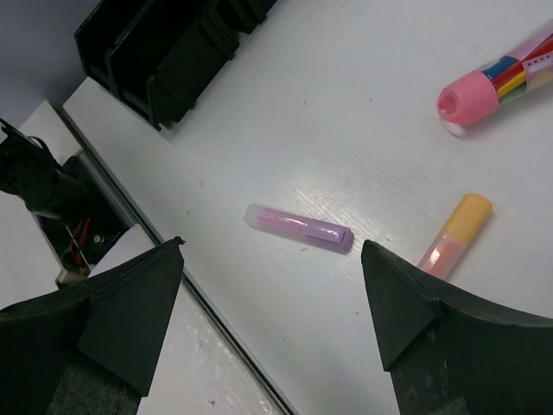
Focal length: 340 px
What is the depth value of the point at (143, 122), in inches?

Maybe 20.3 inches.

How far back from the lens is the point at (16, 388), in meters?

I'd say 0.061 meters.

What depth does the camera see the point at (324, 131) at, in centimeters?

Looks like 38.1 centimeters.

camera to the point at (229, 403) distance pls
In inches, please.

About 12.4 inches from the camera.

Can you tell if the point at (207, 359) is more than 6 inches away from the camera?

yes

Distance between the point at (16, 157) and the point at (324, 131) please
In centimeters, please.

It comes to 34.5 centimeters.

